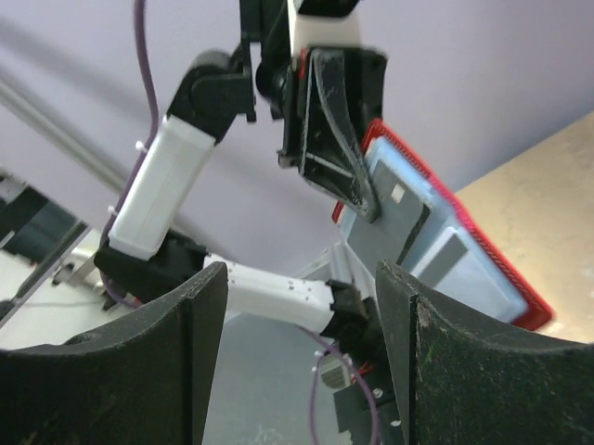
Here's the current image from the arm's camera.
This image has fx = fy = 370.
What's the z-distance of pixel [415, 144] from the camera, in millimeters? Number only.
712
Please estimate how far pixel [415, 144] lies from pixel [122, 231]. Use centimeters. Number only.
54.8
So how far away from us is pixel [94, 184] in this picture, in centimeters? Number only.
86.3
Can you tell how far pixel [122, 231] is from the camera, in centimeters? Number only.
40.5
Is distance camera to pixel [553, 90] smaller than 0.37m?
No.
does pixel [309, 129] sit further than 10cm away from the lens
Yes.
